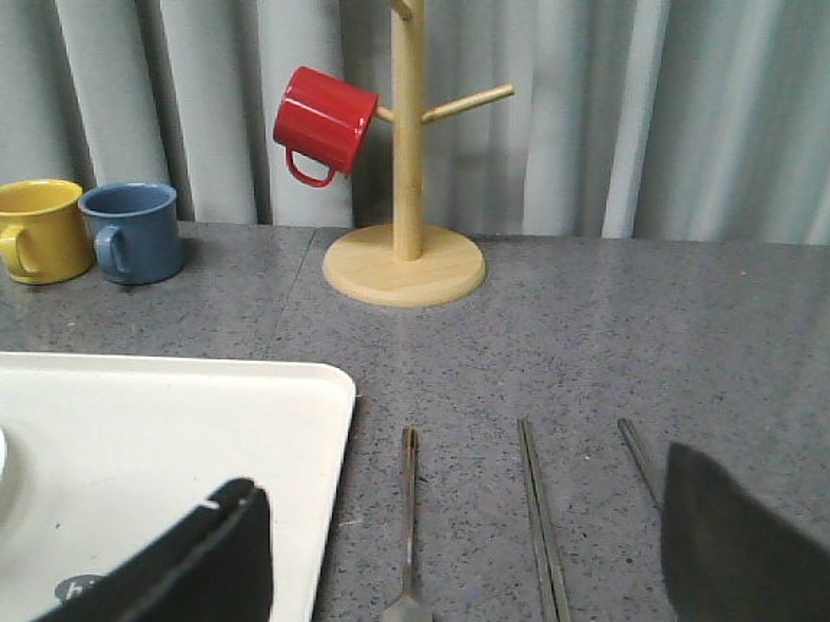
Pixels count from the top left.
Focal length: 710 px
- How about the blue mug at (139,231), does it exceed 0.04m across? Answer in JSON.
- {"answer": true}
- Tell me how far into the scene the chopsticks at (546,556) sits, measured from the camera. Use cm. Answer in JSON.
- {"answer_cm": 38.4}
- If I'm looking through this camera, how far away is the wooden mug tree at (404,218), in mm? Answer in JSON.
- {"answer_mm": 631}
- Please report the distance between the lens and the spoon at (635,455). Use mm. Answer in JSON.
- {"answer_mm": 454}
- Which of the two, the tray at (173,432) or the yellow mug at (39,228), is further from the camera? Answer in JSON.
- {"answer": "yellow mug"}
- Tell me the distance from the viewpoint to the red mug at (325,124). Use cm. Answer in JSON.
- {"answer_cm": 57.1}
